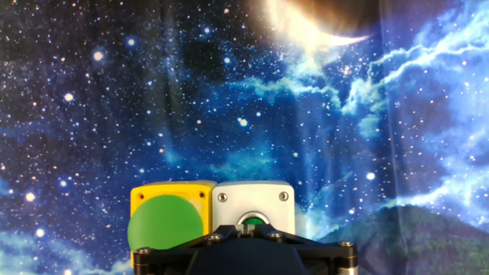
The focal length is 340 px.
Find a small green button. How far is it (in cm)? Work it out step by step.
Position in the image: (165, 222)
Endpoints: (128, 231), (197, 213)
Size in the image = sqrt((197 - 128)^2 + (231 - 213)^2) = 71 px
Real size: about 5.8 cm
Distance = focal length * real size / size in the image = 340 * 5.8 / 71 = 27.8 cm
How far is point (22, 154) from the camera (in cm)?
36.8
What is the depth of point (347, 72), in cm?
36.4
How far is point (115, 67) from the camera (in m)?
0.369
